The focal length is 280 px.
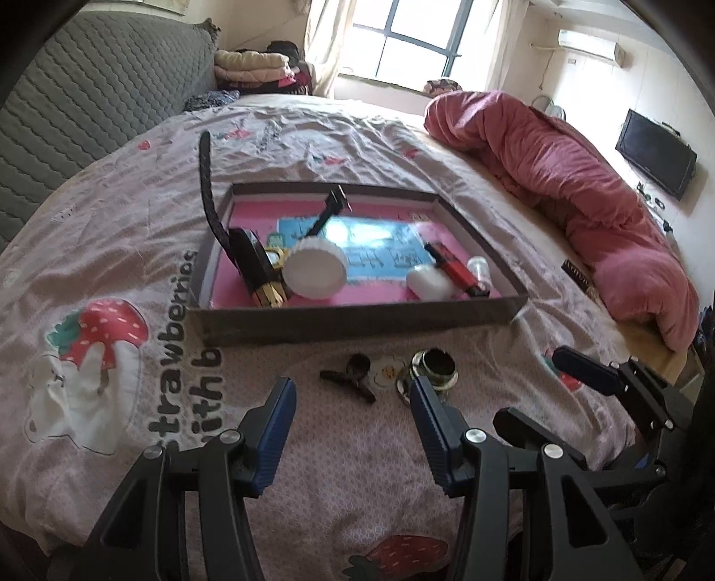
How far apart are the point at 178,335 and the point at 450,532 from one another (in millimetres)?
238

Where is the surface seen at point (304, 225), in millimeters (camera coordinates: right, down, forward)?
(-58, -101, 300)

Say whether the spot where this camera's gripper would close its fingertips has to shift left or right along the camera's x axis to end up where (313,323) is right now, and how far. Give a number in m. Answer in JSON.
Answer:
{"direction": "left", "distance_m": 0.028}

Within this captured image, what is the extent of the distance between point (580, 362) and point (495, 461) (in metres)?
0.130

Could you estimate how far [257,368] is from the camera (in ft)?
0.586

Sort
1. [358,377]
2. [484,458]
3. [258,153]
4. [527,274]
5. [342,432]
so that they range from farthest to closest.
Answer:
1. [258,153]
2. [527,274]
3. [358,377]
4. [342,432]
5. [484,458]

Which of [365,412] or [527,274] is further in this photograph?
[527,274]

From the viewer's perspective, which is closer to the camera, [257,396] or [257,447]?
[257,447]

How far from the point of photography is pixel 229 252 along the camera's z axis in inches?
7.76

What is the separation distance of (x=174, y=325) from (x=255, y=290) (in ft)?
0.248

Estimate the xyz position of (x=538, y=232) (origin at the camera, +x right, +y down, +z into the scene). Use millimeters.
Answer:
(423, -187, 513)

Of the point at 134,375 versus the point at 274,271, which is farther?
the point at 274,271

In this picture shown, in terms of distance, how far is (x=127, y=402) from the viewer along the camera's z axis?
0.124 meters

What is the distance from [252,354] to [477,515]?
173 millimetres

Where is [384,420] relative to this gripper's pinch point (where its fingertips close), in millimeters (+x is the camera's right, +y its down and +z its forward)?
(19, 38, 44)

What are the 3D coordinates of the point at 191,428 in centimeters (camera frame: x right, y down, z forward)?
(-9.8, 6.9, 13.3)

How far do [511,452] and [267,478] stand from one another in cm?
7.7

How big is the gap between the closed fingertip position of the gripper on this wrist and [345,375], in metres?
0.057

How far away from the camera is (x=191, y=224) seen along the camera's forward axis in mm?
265

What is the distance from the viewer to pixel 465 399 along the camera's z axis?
7.72 inches

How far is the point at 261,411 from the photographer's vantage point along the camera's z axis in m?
0.090

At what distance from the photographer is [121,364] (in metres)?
0.135

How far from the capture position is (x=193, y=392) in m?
0.148

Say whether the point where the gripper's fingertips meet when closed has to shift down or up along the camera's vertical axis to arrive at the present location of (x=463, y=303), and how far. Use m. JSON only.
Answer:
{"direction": "up", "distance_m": 0.042}

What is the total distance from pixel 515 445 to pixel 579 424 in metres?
0.168

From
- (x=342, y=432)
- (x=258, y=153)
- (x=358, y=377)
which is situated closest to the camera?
(x=342, y=432)

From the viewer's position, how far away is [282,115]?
25.62 inches
